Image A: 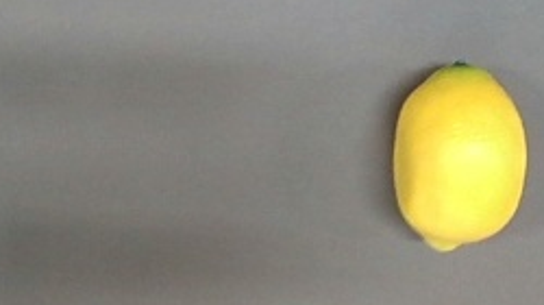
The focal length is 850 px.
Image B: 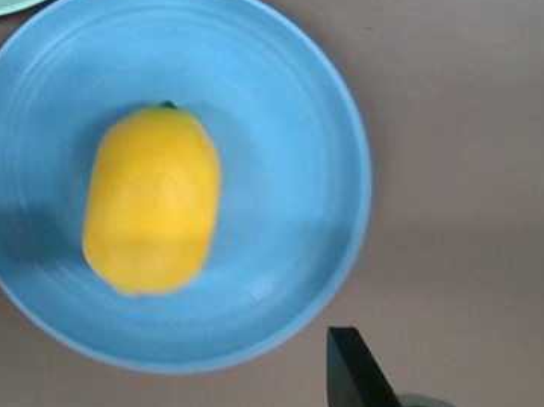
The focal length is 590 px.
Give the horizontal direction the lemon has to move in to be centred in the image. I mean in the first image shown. left
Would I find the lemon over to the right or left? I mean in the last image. left
